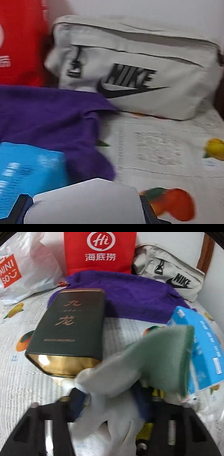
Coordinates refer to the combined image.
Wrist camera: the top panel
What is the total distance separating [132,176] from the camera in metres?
0.305

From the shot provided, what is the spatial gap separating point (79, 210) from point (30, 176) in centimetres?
15.1

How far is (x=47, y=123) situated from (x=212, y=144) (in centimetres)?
29.9

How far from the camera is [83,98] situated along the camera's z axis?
443 mm

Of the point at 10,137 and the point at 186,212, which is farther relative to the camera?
the point at 10,137

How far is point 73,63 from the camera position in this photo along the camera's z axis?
440 mm

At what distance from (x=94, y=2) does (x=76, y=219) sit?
0.543 metres

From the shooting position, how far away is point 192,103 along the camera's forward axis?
44.4 cm

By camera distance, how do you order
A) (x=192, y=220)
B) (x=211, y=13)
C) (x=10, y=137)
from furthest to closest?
(x=211, y=13)
(x=10, y=137)
(x=192, y=220)

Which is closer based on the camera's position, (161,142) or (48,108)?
(161,142)

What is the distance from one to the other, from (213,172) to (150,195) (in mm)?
120

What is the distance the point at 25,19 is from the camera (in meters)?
0.420

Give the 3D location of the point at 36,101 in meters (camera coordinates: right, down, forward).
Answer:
(-0.158, -0.024, 0.460)

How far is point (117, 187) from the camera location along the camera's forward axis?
0.311 ft

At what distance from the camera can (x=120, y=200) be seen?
0.288 feet

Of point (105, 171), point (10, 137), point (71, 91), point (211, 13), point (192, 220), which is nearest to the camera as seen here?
point (192, 220)

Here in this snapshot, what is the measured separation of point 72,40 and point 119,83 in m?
0.128

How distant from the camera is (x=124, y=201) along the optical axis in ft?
0.287

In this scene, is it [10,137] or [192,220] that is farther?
[10,137]

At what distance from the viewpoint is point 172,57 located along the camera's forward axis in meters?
0.418

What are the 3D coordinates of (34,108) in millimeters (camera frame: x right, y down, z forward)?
(-158, -10, 449)

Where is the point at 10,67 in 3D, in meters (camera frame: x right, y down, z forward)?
(-0.222, -0.105, 0.467)

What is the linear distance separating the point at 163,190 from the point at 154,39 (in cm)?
27.8
